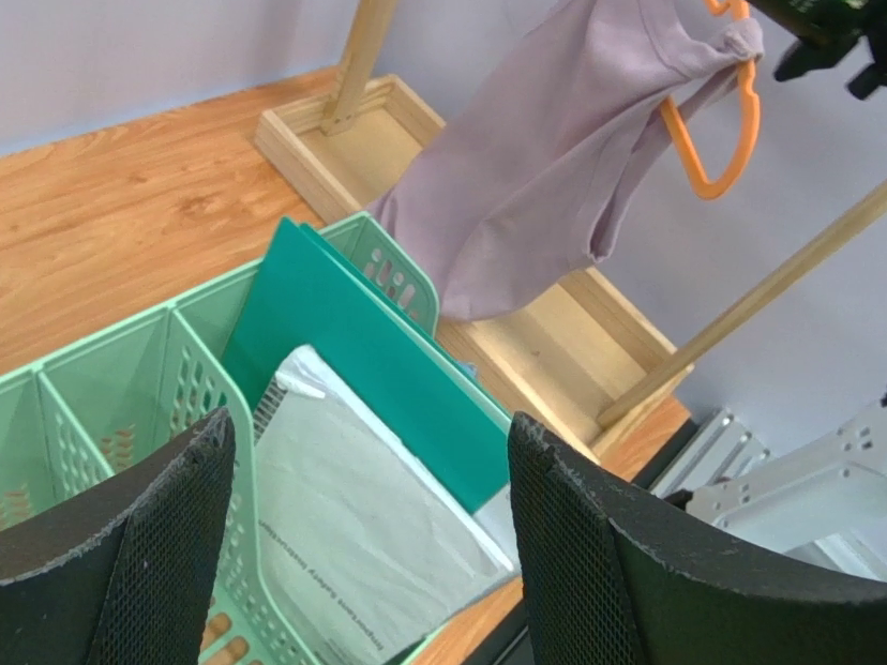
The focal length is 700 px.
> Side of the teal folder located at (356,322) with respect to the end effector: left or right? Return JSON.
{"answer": "left"}
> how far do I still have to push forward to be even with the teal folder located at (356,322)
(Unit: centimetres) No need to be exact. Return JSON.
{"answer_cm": 19}
